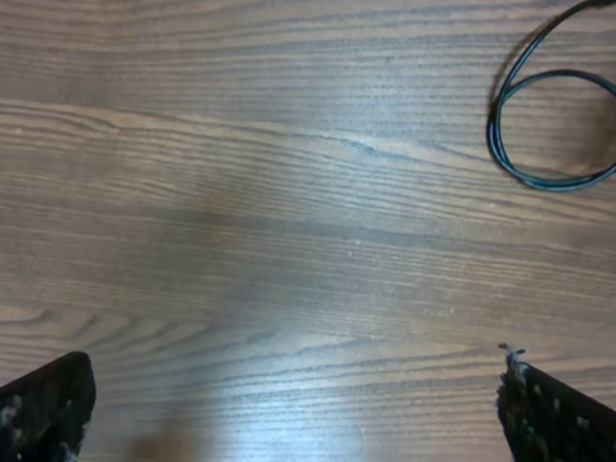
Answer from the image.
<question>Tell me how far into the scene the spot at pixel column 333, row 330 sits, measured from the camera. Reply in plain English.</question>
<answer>Somewhere near 0.342 m.</answer>
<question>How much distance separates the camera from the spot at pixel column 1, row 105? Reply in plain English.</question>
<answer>Close to 0.307 m.</answer>
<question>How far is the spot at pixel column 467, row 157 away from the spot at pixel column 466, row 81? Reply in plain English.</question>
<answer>0.058 m</answer>
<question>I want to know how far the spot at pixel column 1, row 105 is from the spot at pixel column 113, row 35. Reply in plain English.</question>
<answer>Somewhere around 0.100 m.</answer>
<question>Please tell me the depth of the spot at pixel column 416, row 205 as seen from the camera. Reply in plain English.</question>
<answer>It's 0.333 m away.</answer>
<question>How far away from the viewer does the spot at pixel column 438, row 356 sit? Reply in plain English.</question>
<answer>Close to 0.350 m.</answer>
